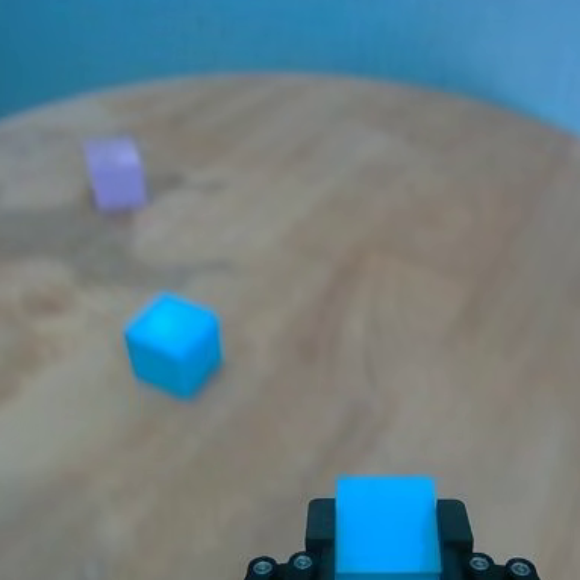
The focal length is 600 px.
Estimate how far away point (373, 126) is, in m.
0.477
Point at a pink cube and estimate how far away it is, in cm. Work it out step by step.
Pixel: (115, 168)
Edges: (110, 139), (124, 210)
Size in pixels = √((124 - 110)² + (210 - 139)²) = 72 px
Actual size ≈ 4.4 cm
Depth = focal length · actual size / size in pixels = 600 · 4.4 / 72 = 36.7 cm
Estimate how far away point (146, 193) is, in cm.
38.6
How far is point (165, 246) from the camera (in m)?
0.352
